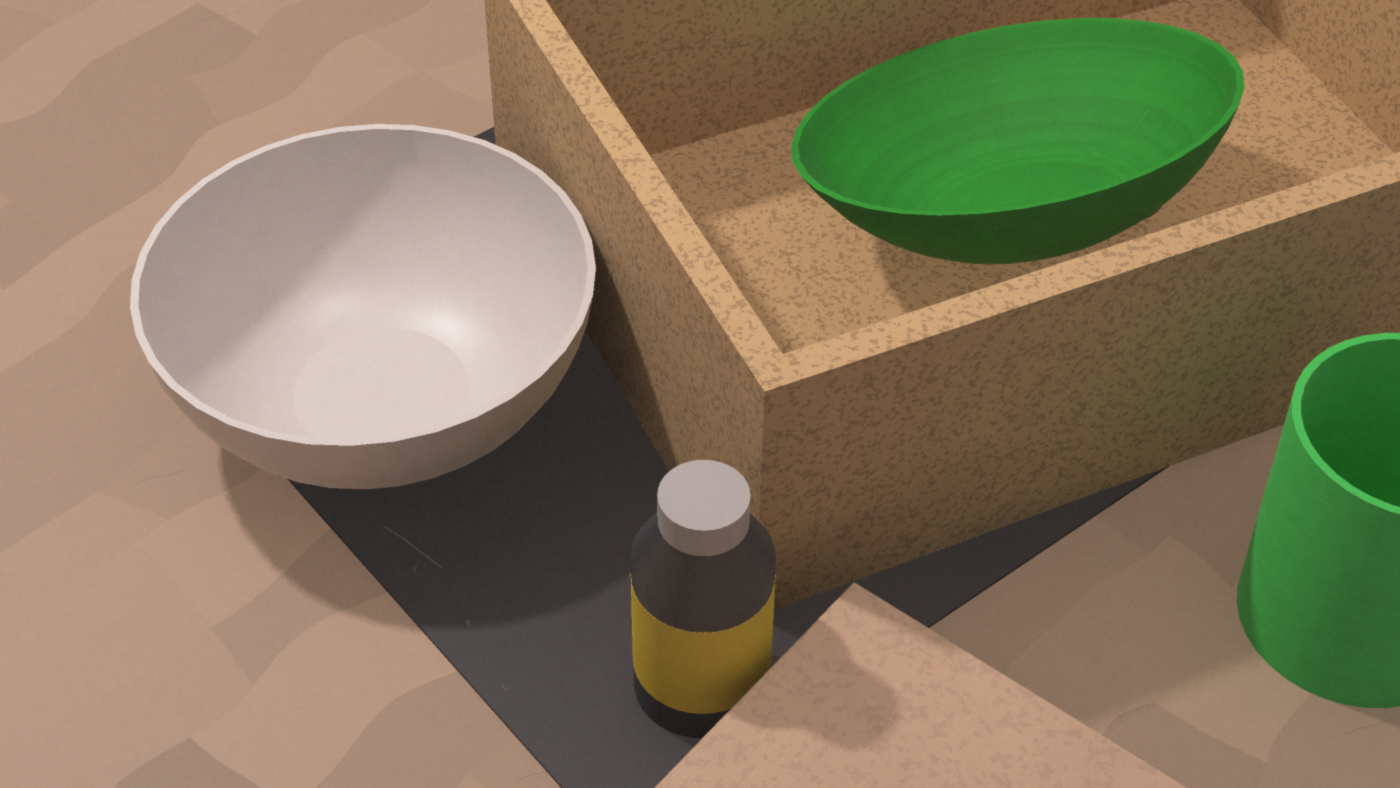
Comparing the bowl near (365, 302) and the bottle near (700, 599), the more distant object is the bowl.
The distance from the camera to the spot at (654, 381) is 85.1 centimeters.
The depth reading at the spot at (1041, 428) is 81.8 centimeters.
